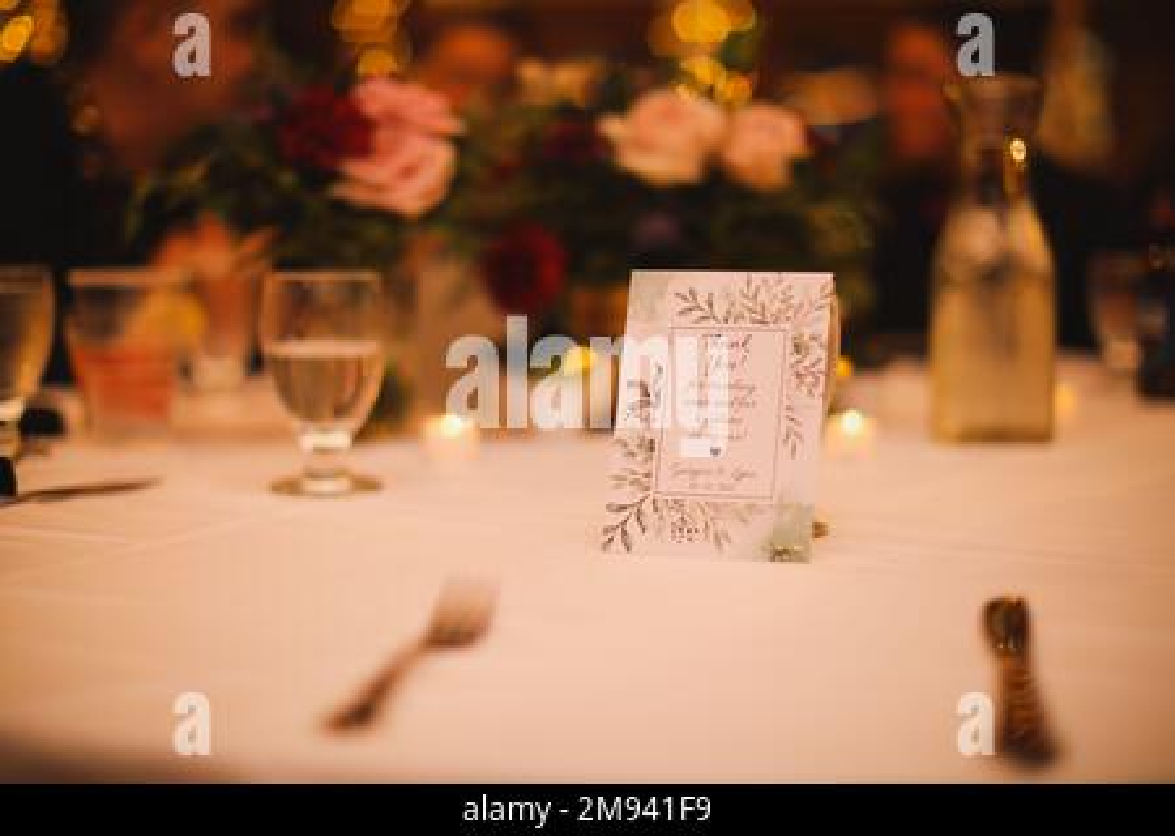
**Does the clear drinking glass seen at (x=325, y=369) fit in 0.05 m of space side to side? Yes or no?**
No.

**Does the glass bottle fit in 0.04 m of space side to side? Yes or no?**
No.

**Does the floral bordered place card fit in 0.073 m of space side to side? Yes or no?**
No.

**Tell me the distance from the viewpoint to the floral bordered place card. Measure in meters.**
1.14

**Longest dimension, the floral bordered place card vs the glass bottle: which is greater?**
glass bottle

